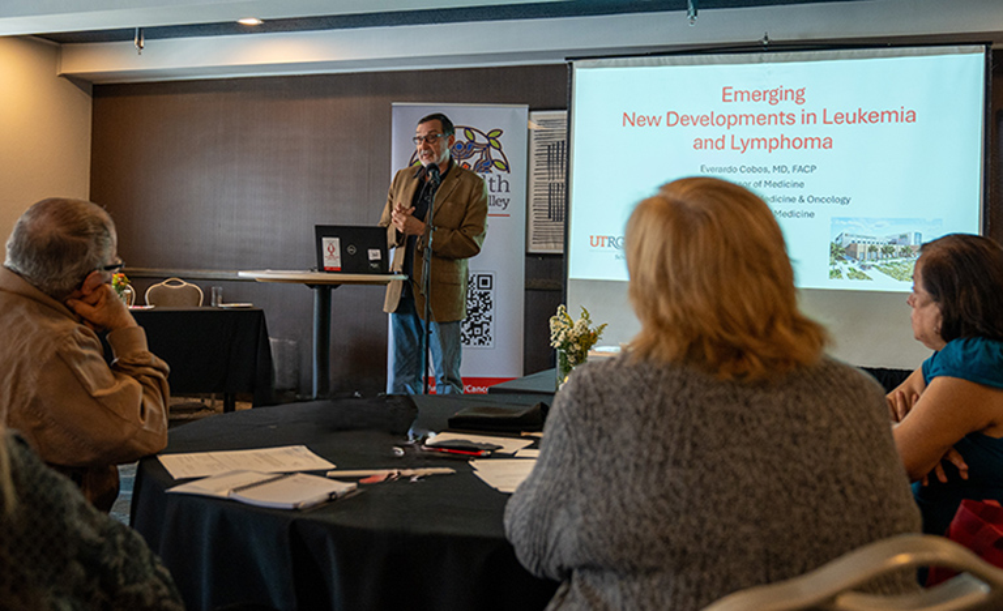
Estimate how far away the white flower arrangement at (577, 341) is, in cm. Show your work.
Edges: (600, 324), (558, 388)
True size: about 22.5 cm
Apparent size = sqrt((600 - 558)^2 + (388 - 324)^2) = 77 px
Focal length: about 830 px
Depth = focal length * true size / apparent size = 830 * 22.5 / 77 = 242.5 cm
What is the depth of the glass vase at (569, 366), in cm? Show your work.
Edges: (558, 348), (558, 390)
True size: about 12.5 cm
Apparent size = 390 - 348 = 42 px
Depth = focal length * true size / apparent size = 830 * 12.5 / 42 = 247.0 cm
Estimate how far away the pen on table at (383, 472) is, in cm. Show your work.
Edges: (326, 474), (455, 470)
True size: about 24.2 cm
Apparent size = sqrt((455 - 326)^2 + (474 - 470)^2) = 129 px
Depth = focal length * true size / apparent size = 830 * 24.2 / 129 = 155.7 cm
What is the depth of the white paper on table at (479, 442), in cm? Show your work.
Edges: (426, 439), (526, 447)
True size: about 22.5 cm
Apparent size = sqrt((526 - 426)^2 + (447 - 439)^2) = 100 px
Depth = focal length * true size / apparent size = 830 * 22.5 / 100 = 186.8 cm
